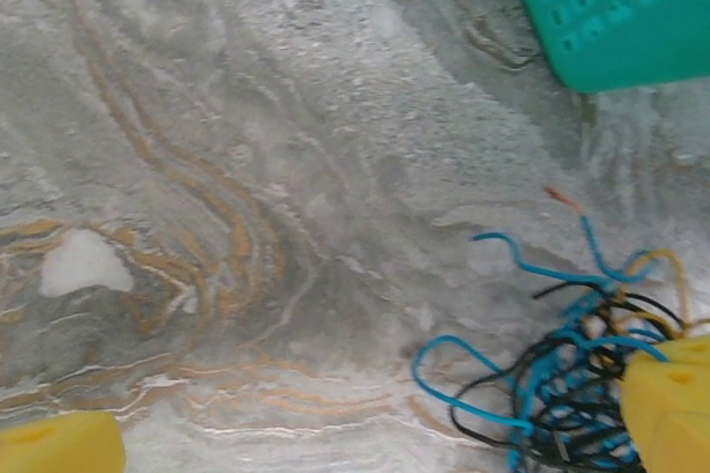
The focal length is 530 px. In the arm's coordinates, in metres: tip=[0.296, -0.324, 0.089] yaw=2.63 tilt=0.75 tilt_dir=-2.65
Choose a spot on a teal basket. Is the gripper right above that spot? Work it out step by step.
Teal basket: pixel (636, 2)
Where the gripper would land: (275, 397)
Error right in the image ≈ 0.095 m
Error up in the image ≈ 0.121 m
Image right, in the arm's axes = (cos(yaw), sin(yaw)) = (cos(2.63), sin(2.63)) = (-0.872, 0.490)
Image up, in the arm's axes = (-sin(yaw), cos(yaw)) = (-0.490, -0.872)
Move = error right · image right + error up · image up = 0.095 · (-0.872, 0.490) + 0.121 · (-0.490, -0.872) = (-0.142, -0.059) m
Target = tip + move = (0.296, -0.324) + (-0.142, -0.059) = (0.154, -0.383) m
Length of the move = √((-0.142)² + (-0.059)²) = 0.154 m
Lined up (within 0.02 m)? 0.154 ≥ 0.02, so no
